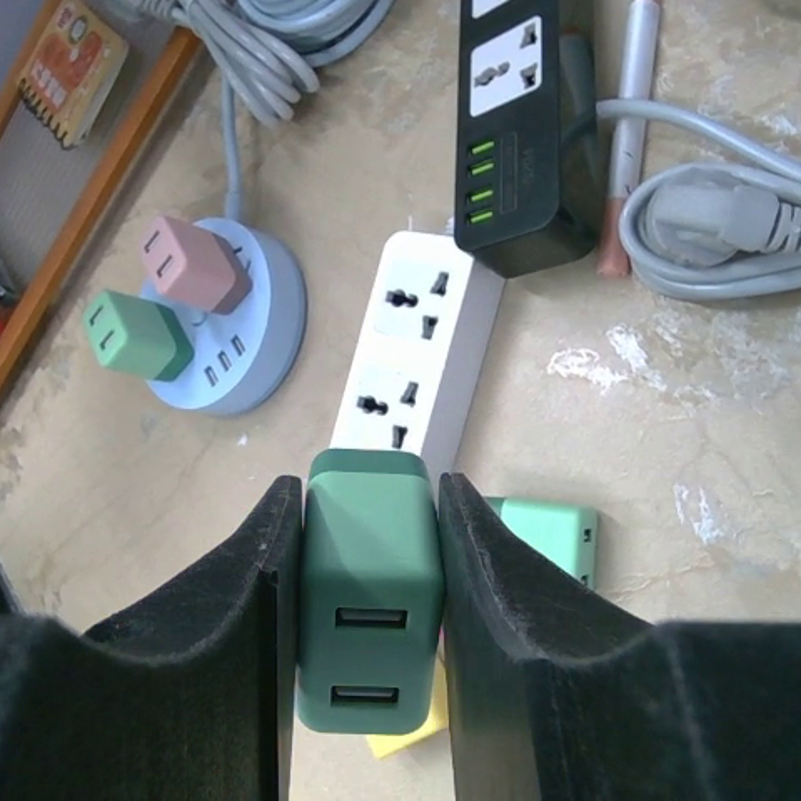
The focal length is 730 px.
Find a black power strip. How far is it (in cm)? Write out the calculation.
Location: (528, 141)
Edges: (458, 136), (598, 140)
Size in the image = sqrt((598 - 458)^2 + (140 - 136)^2) = 140 px
Actual size ≈ 5.7 cm
Depth = focal length * actual size / size in the image = 730 * 5.7 / 140 = 29.7 cm
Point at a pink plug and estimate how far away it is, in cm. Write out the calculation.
Location: (199, 276)
Edges: (142, 247), (248, 287)
Size in the image = sqrt((248 - 142)^2 + (287 - 247)^2) = 113 px
Actual size ≈ 5.5 cm
Depth = focal length * actual size / size in the image = 730 * 5.5 / 113 = 35.5 cm
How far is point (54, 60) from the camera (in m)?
0.521
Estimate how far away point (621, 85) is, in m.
0.300
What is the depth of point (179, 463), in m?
0.440
